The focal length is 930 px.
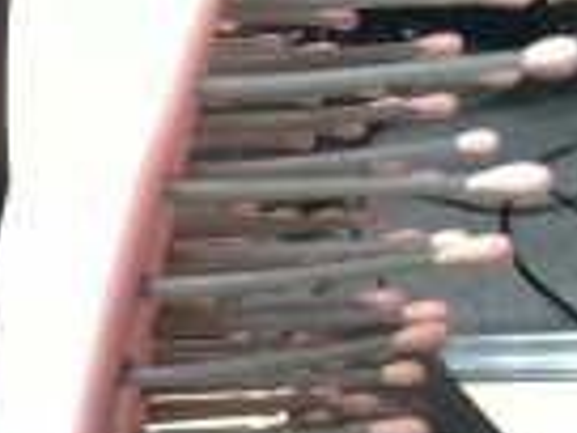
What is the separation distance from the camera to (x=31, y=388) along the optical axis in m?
0.062

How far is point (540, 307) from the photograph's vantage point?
1362 mm

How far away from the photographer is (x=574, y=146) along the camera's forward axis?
1.649m

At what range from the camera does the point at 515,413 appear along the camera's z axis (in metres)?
0.396

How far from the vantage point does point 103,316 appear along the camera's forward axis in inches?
2.43

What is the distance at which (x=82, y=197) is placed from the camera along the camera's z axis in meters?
0.062

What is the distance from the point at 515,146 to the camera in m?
1.714

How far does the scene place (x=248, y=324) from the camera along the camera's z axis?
7.5 centimetres

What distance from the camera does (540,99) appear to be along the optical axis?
179.9 centimetres
